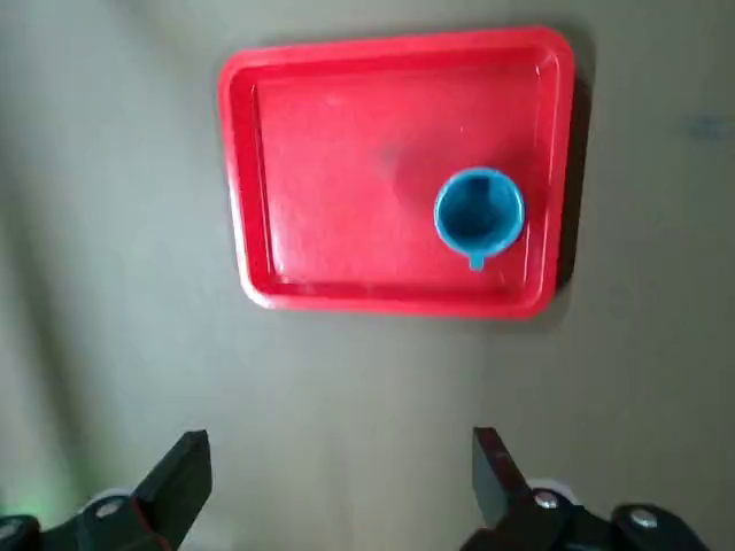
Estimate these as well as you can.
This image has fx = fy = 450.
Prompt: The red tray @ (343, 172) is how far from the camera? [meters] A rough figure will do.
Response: 0.46 meters

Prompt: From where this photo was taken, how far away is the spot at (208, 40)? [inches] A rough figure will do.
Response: 18 inches

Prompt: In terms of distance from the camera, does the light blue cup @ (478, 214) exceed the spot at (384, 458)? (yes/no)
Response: no

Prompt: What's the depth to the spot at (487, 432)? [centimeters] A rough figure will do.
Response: 13 centimeters

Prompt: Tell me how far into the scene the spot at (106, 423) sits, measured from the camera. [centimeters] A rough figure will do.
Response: 64 centimeters

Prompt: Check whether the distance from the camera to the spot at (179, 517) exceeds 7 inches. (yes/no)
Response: no

